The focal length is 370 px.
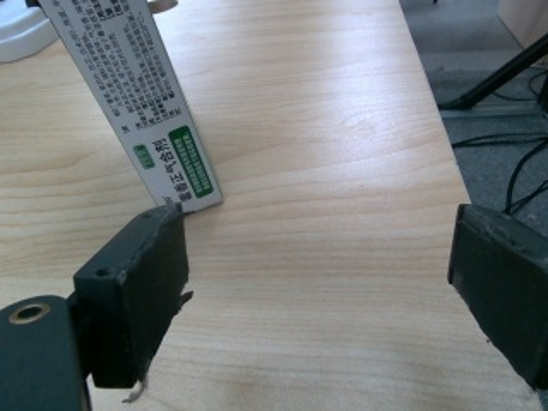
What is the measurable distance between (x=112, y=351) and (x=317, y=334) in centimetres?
7.2

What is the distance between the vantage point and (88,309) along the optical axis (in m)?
0.07

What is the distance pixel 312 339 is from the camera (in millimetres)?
123

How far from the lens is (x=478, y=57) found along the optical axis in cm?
140.8

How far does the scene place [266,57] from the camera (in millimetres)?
280

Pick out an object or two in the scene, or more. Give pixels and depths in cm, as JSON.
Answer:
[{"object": "carton", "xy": [137, 95], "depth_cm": 12.9}]

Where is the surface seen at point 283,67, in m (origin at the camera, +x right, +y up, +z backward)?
(0.007, 0.098, -0.265)

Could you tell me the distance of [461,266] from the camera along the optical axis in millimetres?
90

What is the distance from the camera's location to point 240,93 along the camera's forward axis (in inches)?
9.71

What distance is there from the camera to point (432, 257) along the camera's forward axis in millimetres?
139

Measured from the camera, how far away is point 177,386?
4.70 inches

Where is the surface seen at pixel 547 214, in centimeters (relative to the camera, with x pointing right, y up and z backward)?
(65.9, -2.3, -86.4)

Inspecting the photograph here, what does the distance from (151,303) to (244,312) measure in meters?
0.06

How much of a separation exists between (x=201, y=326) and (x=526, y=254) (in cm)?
10.4

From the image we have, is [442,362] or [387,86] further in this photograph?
[387,86]

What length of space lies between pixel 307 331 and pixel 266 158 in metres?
0.10

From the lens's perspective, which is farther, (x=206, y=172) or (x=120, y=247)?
(x=206, y=172)

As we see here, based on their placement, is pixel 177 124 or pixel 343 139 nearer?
pixel 177 124
